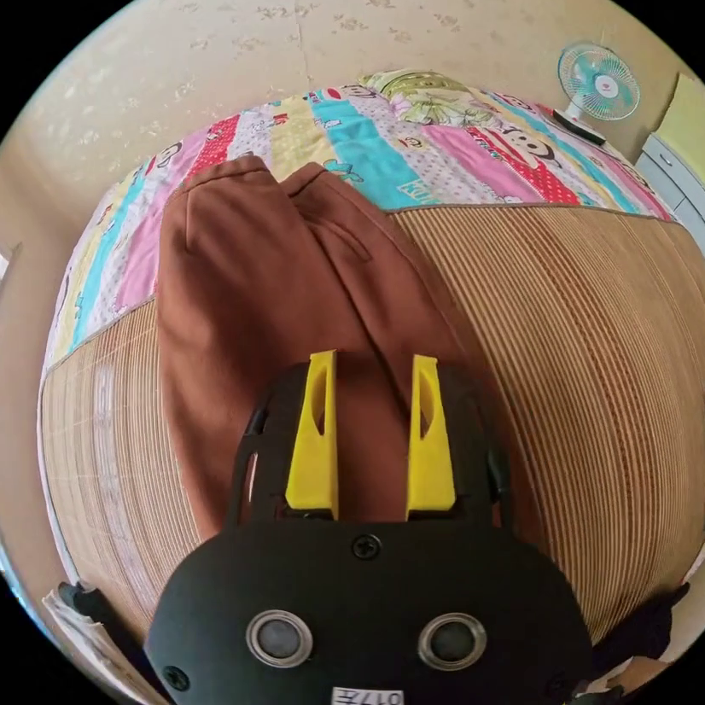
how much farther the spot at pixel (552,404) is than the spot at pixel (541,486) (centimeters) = 2.4
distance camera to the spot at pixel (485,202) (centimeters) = 27.1
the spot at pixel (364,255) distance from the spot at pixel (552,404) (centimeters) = 22.2
